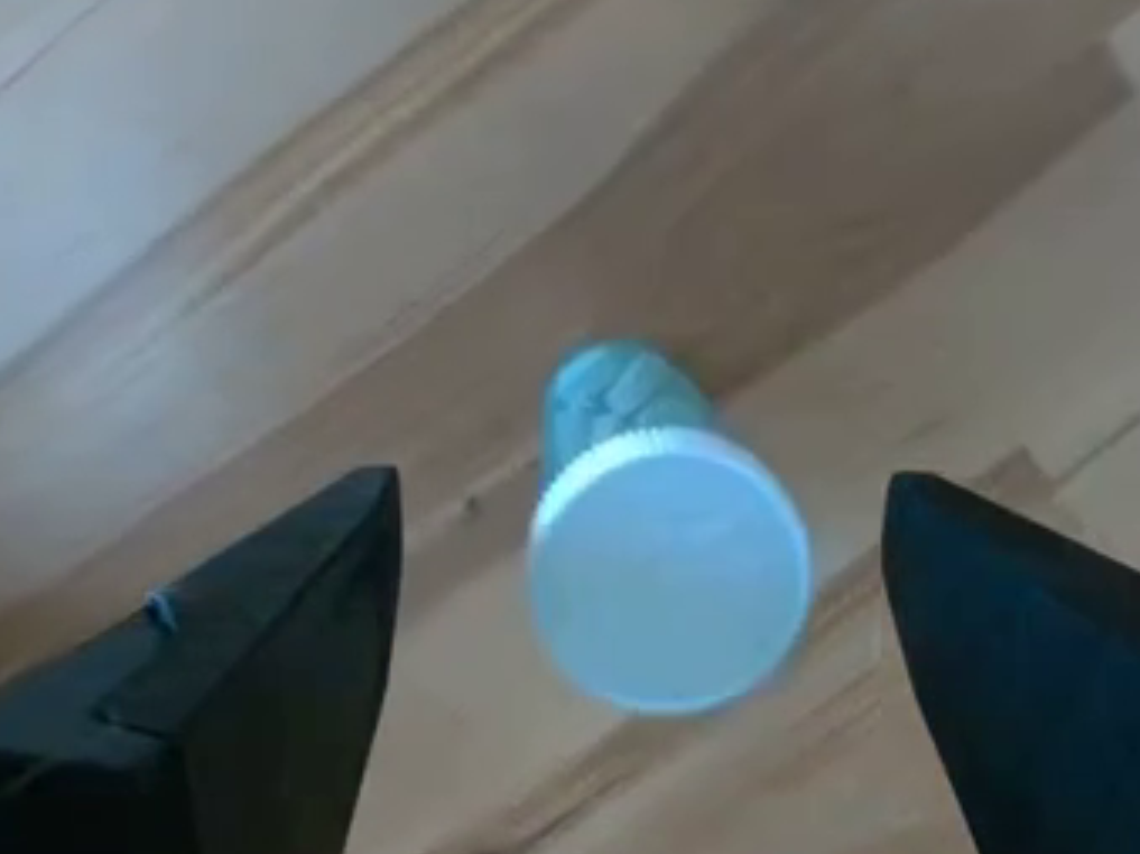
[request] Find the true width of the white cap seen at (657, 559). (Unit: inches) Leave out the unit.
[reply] 1.0
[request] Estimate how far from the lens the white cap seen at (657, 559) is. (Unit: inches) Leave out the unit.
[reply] 3.8
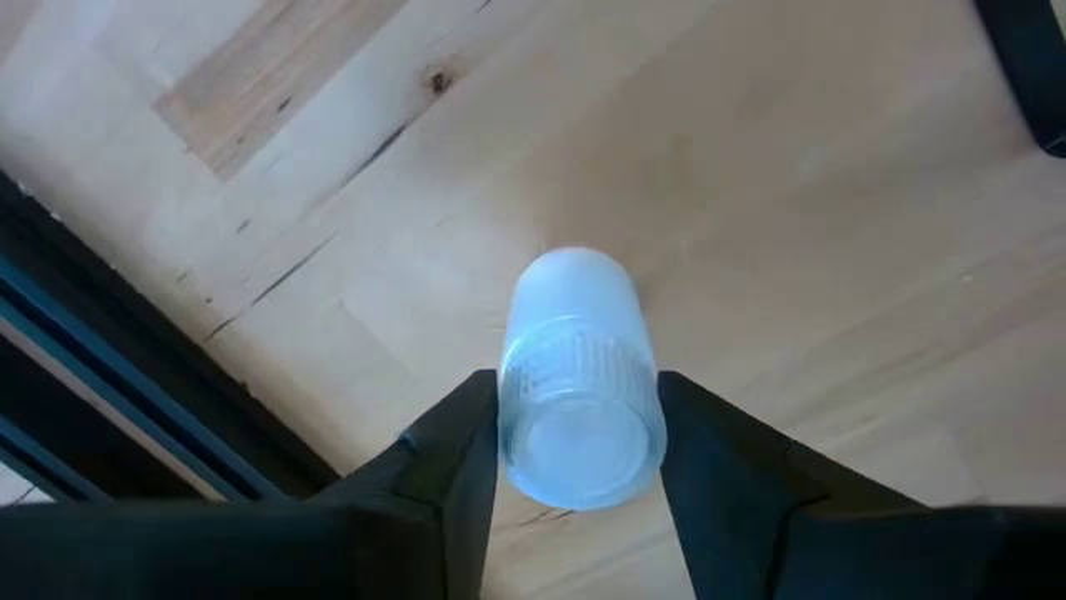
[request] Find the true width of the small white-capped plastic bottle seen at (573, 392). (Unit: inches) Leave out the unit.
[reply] 1.1
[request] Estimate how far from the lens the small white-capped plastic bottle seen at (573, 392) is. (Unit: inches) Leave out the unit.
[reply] 3.6
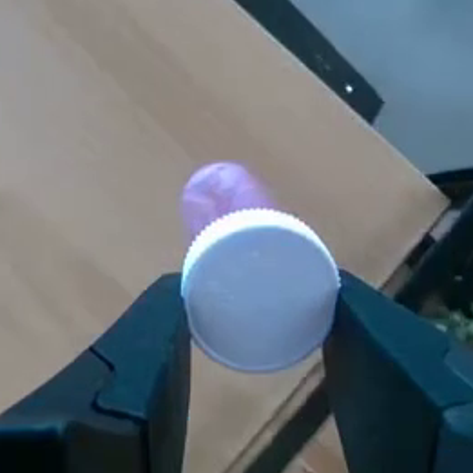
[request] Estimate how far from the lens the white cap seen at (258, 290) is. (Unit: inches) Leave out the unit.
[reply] 3.8
